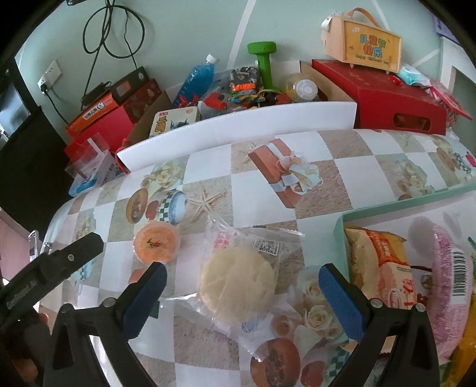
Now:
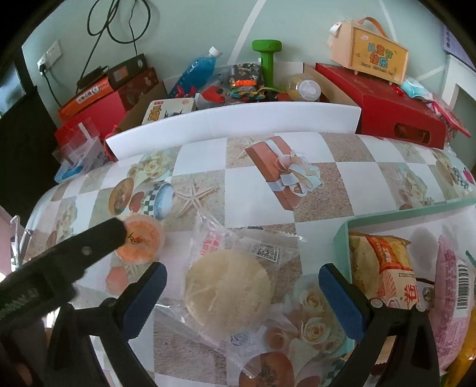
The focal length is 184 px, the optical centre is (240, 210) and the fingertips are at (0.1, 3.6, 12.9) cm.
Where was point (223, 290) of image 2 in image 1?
[231, 282]
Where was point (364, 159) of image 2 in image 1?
[362, 153]
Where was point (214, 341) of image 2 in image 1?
[226, 328]
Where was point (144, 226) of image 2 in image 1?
[162, 232]
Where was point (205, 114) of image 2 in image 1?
[209, 123]
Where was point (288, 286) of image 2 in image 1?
[292, 277]
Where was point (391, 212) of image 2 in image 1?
[389, 203]
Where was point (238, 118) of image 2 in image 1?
[240, 124]
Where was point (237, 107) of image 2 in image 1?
[238, 114]
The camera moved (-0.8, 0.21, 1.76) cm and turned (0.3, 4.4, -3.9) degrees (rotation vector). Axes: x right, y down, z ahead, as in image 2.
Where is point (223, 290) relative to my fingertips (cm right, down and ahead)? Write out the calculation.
Same point in image 1: (231, 282)
Lens distortion: small
Corrected for the turn = (231, 282) rotated by (-0.3, -4.4, 3.9) degrees = (212, 282)
Parallax in x = 212 - 223 = -11 px
Pixels from centre = 212 - 240 = -28 px
Depth = (focal length · move right - pixels from centre · move ahead) / parallax = (184 · (-0.8) - (-28) · 1.76) / (-11) = (-147.2 - (-49.28)) / (-11) = -97.92 / (-11) = 8.9 cm
Right of the camera ≈ -0.9 cm
Down from the camera ≈ 4.1 cm
Offset = (right, down, depth) - fingertips = (-0.9, 4.1, 8.9) - (0.1, 3.6, 12.9) = (-1.0, 0.5, -4.0) cm
Between the fingers? maybe
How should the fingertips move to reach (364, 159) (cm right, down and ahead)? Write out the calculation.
Same point in image 1: (362, 153)
Lens distortion: large, but it has little effect on this depth
Corrected for the turn = (362, 153) rotated by (-0.3, -4.4, 3.9) degrees = (346, 164)
Parallax in x = 346 - 364 = -18 px
Pixels from centre = 346 - 240 = 106 px
Depth = (focal length · move right - pixels from centre · move ahead) / parallax = (184 · (-0.8) - 106 · 1.76) / (-18) = (-147.2 - 186.56) / (-18) = -333.76 / (-18) = 18.5 cm
Right of the camera ≈ 15.5 cm
Down from the camera ≈ -6.4 cm
Offset = (right, down, depth) - fingertips = (15.5, -6.4, 18.5) - (0.1, 3.6, 12.9) = (15.4, -10.0, 5.6) cm
Between the fingers? no
